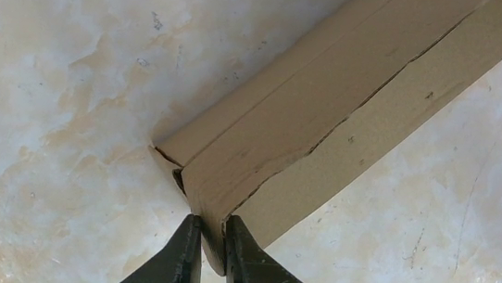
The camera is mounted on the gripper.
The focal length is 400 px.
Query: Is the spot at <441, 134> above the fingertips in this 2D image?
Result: Yes
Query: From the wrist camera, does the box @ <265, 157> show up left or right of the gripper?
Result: Right
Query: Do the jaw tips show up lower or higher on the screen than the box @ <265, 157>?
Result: Lower
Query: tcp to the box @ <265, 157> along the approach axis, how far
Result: Roughly 1.3 centimeters
